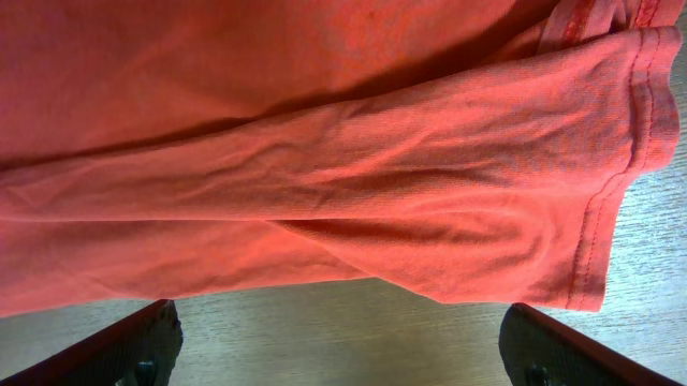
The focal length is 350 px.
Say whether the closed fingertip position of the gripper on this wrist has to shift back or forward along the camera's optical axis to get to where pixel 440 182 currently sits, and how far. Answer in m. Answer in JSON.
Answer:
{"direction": "forward", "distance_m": 0.092}

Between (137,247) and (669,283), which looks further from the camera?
(137,247)

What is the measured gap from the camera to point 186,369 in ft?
0.90

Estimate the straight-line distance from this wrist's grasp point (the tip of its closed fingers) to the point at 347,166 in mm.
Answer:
109

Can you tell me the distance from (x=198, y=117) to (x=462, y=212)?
0.516 ft

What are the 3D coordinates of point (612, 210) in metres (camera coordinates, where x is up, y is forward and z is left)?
(-0.010, 0.182, -0.144)

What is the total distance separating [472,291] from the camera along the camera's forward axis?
8.22 inches

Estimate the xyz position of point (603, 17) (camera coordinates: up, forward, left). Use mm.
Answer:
(76, 151, -115)

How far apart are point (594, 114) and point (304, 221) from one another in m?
0.16

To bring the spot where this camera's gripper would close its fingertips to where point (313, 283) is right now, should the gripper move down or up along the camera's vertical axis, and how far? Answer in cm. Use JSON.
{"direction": "down", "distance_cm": 2.5}

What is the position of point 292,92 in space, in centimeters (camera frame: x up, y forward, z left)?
(5.2, 18.4, 2.5)

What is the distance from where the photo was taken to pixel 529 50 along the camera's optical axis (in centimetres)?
16.2

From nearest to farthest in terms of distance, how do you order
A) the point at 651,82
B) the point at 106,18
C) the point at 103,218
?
the point at 651,82, the point at 106,18, the point at 103,218

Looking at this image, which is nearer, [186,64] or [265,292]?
[186,64]

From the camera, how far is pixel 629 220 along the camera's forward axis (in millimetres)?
183

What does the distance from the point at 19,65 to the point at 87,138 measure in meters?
0.05

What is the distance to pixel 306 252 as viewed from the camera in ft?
0.72

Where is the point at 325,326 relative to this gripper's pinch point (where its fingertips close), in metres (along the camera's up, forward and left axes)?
(-0.058, 0.144, 0.010)

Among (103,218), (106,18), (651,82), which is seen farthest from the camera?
(103,218)

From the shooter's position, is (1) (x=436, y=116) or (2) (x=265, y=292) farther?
(2) (x=265, y=292)

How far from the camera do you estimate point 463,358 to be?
0.23 m

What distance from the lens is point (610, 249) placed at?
189 millimetres

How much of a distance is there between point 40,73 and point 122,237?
0.355ft

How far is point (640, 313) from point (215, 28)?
287 millimetres

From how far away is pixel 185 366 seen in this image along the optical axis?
0.27 metres

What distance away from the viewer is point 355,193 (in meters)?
0.20

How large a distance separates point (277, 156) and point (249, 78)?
0.143ft
